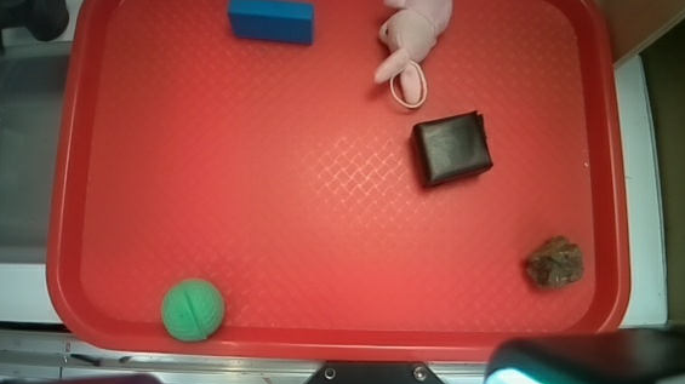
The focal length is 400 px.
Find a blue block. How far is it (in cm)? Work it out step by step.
Pixel: (272, 18)
Endpoints: (228, 16), (312, 24)
Apparent size = √((312 − 228)² + (24 − 16)²) = 84 px
Physical size ≈ 6.1 cm
Depth = focal length × physical size ÷ apparent size = 400 × 6.1 ÷ 84 = 29.0 cm
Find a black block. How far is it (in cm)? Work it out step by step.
Pixel: (454, 148)
Endpoints: (417, 156), (486, 141)
Apparent size = √((486 − 417)² + (156 − 141)²) = 71 px
Physical size ≈ 4.9 cm
Depth = focal length × physical size ÷ apparent size = 400 × 4.9 ÷ 71 = 27.6 cm
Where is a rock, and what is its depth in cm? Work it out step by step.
Pixel: (554, 262)
Endpoints: (527, 275), (580, 252)
Apparent size = √((580 − 527)² + (275 − 252)²) = 58 px
Physical size ≈ 3.8 cm
Depth = focal length × physical size ÷ apparent size = 400 × 3.8 ÷ 58 = 26.2 cm
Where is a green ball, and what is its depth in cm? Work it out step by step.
Pixel: (193, 307)
Endpoints: (161, 311), (223, 311)
Apparent size = 223 − 161 = 62 px
Physical size ≈ 3.9 cm
Depth = focal length × physical size ÷ apparent size = 400 × 3.9 ÷ 62 = 25.2 cm
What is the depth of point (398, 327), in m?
0.28
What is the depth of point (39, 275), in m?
0.29
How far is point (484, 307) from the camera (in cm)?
28.6
